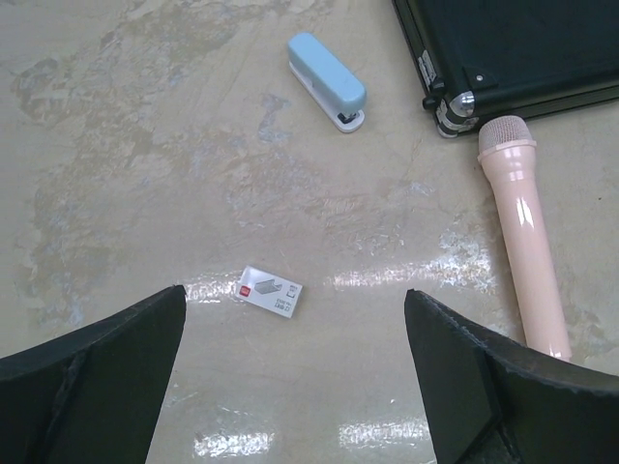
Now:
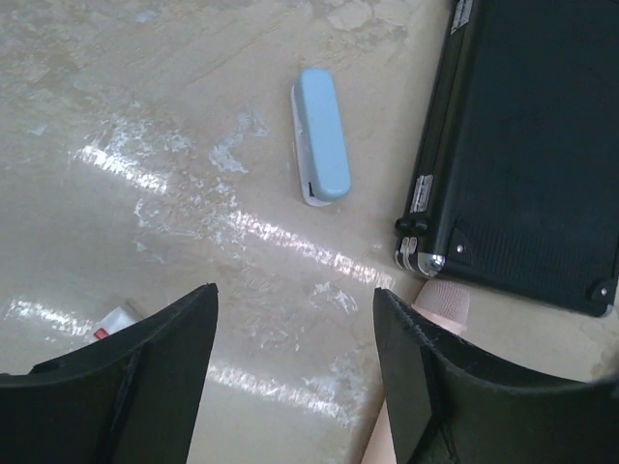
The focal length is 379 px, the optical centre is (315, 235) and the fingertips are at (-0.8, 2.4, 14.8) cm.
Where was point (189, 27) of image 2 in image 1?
[203, 70]
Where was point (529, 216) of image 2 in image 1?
[527, 24]
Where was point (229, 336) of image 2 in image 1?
[341, 258]
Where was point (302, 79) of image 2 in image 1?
[290, 46]
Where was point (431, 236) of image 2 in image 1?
[452, 86]
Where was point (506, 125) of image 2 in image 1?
out of view
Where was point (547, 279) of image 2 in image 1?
[584, 61]
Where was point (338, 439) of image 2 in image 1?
[486, 304]
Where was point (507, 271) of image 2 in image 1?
[537, 74]
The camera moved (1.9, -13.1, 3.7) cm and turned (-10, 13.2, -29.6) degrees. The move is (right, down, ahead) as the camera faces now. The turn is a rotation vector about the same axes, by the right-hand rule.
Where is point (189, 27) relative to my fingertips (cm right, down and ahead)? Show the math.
In image 1: (203, 70)
Lens distortion: small
Corrected for the turn = (203, 70) rotated by (10, -13.2, 29.6) degrees = (223, -97)
Shift in y = -97 − 27 = -124 px
Pixels from centre = -97 − 235 = -332 px
Depth = (focal length × move down − pixels from centre × move ahead) ÷ shift = (379 × (-13.1) − (-332) × 3.7) ÷ (-124) = (-4964.9 − (-1228.4)) ÷ (-124) = -3736.5 ÷ (-124) = 30.1 cm
Right of the camera ≈ -10.2 cm
Down from the camera ≈ -16.7 cm
From the fingertips = (right, down, depth) − fingertips = (-10.2, -16.7, 30.1) − (-0.8, 2.4, 14.8) = (-9.4, -19.1, 15.3) cm
If I closed now, would that point be between the fingertips? no
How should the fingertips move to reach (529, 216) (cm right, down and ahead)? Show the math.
In image 1: (527, 24)
Lens distortion: small
Corrected for the turn = (527, 24) rotated by (10, -13.2, 29.6) degrees = (526, 77)
Shift in y = 77 − 216 = -139 px
Pixels from centre = 77 − 235 = -158 px
Depth = (focal length × move down − pixels from centre × move ahead) ÷ shift = (379 × (-13.1) − (-158) × 3.7) ÷ (-139) = (-4964.9 − (-584.6)) ÷ (-139) = -4380.3 ÷ (-139) = 31.5 cm
Right of the camera ≈ 18.0 cm
Down from the camera ≈ -1.6 cm
From the fingertips = (right, down, depth) − fingertips = (18.0, -1.6, 31.5) − (-0.8, 2.4, 14.8) = (18.8, -4.0, 16.7) cm
If I closed now, would that point be between the fingertips? no
